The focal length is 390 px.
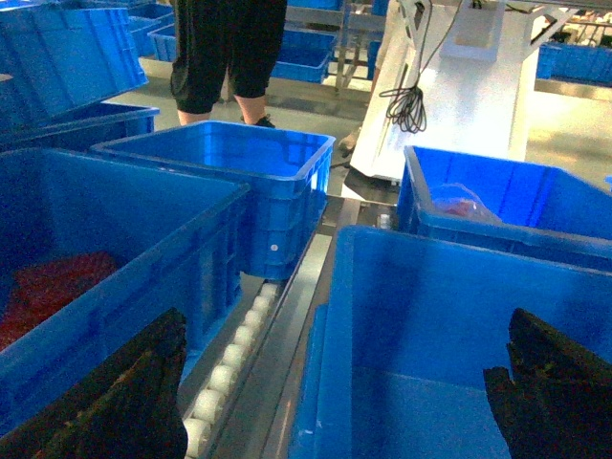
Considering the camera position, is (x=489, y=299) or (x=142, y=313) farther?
(x=489, y=299)

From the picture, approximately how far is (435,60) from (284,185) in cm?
82.5

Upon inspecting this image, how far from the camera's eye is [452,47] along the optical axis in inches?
43.00

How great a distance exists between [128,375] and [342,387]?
0.130 meters

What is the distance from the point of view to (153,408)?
0.264 ft

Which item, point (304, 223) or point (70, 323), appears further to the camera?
point (304, 223)

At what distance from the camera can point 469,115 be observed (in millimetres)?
1140

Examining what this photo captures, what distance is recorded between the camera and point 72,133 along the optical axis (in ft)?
2.382

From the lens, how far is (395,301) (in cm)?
38.8

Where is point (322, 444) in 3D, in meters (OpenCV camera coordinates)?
(0.003, 0.082, 0.155)

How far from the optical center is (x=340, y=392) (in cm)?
18.4

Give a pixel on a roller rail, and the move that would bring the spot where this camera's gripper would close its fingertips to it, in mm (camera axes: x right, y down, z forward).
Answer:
(239,343), offset (-102, 107, 376)

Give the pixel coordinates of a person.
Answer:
[229,56]

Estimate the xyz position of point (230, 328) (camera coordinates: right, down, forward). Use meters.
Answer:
(-0.114, 0.121, 0.524)

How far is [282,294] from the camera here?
607 mm

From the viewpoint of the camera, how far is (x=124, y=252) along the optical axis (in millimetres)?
567

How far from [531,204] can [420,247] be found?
2.185 ft

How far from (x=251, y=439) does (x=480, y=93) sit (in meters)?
1.105

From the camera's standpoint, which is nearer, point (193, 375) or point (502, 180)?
point (193, 375)
